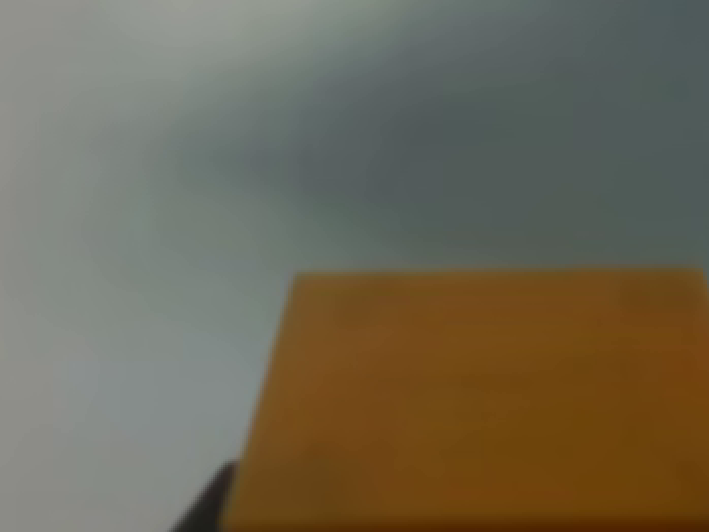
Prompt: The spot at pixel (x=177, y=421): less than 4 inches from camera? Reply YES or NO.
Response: NO.

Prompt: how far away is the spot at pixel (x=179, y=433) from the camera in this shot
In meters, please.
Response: Roughly 0.208 meters from the viewpoint.

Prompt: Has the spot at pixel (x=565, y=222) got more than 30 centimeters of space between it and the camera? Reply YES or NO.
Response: NO.

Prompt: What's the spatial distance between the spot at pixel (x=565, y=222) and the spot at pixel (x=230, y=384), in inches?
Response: Estimated: 2.4 inches.

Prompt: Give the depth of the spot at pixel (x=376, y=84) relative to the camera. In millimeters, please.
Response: About 188 millimeters from the camera.

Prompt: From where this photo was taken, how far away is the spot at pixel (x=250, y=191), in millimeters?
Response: Around 195 millimeters.

